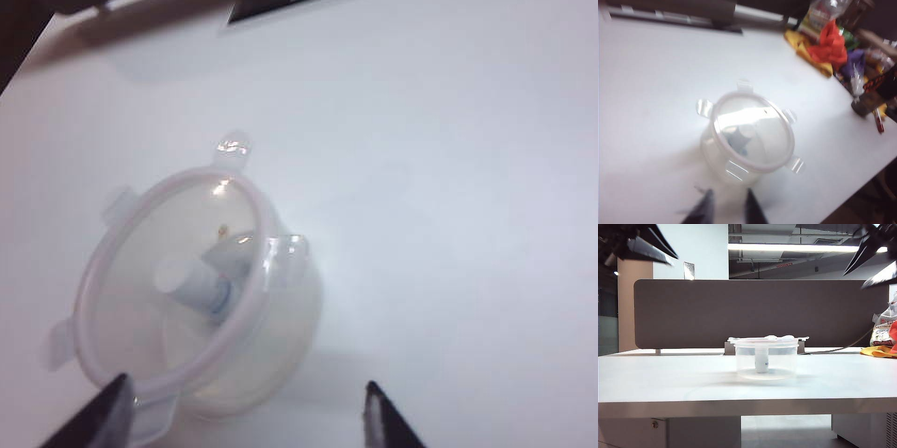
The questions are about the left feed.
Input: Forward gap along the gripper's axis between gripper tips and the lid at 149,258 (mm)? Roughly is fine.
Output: 220 millimeters along the approach axis.
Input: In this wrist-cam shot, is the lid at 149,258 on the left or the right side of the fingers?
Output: Left, as far as I can tell.
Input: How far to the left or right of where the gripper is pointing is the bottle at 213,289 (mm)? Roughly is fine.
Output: Probably 51 millimeters left.
